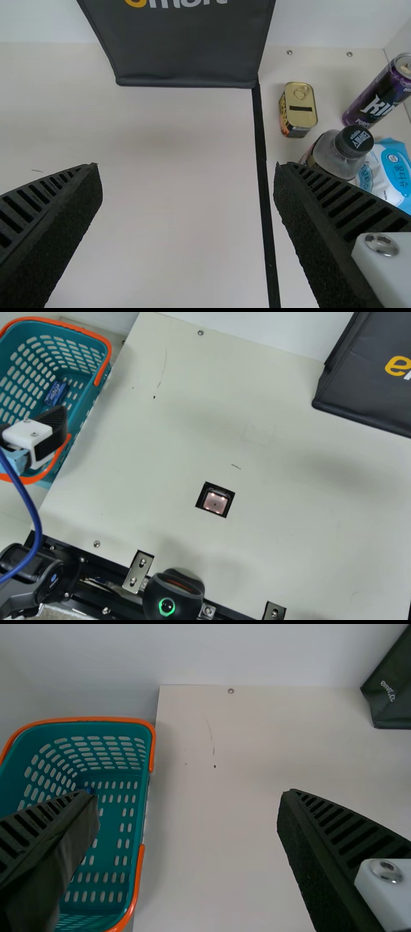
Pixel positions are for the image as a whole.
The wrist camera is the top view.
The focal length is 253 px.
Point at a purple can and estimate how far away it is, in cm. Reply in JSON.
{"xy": [379, 96], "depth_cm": 41.7}
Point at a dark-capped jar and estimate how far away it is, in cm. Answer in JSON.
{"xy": [340, 154], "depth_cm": 31.9}
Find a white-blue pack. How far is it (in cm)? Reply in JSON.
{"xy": [391, 173], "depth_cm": 41.3}
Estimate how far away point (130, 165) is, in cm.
46.7
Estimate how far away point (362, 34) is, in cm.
57.0
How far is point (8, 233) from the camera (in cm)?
6.9
